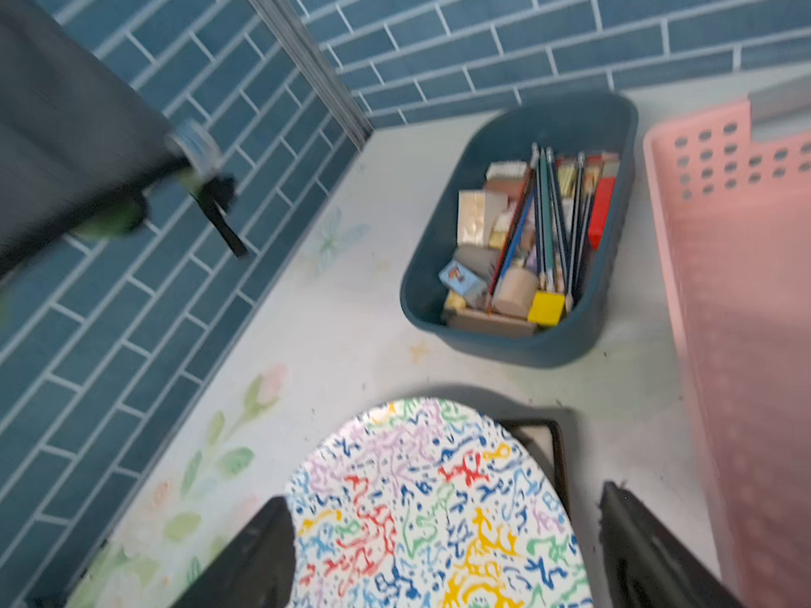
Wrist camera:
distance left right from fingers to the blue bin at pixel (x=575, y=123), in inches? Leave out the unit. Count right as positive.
+5.2
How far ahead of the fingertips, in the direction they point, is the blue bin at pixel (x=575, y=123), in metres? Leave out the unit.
0.370
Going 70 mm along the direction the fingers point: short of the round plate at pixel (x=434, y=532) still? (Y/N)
Y.
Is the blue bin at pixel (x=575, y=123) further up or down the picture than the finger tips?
Up.
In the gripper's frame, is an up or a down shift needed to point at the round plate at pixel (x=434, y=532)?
down
